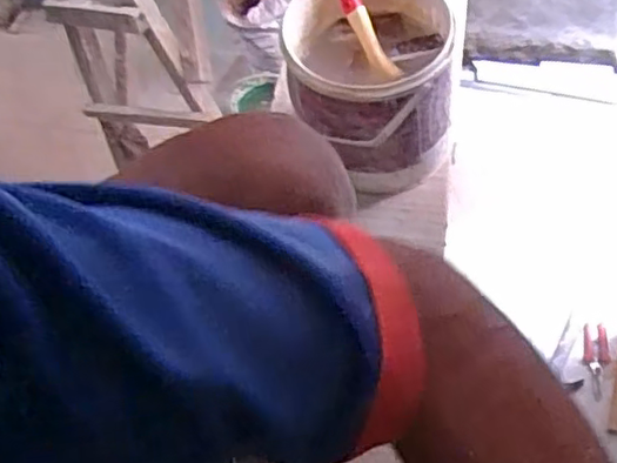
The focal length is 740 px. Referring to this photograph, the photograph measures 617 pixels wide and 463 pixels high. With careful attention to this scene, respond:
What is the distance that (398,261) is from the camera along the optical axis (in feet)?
1.017

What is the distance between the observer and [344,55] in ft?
2.894

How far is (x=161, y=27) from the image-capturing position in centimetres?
205.0

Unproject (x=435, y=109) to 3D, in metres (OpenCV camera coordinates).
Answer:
(0.140, -0.131, 0.783)

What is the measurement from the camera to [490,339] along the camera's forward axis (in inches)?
11.41

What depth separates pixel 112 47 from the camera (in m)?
2.546

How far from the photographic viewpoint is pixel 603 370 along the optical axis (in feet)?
4.957

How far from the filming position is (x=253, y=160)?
1.227ft

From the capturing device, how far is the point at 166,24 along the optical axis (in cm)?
209.1

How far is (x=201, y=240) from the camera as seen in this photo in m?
0.270

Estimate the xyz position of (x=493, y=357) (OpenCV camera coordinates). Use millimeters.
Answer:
(73, 50, 284)
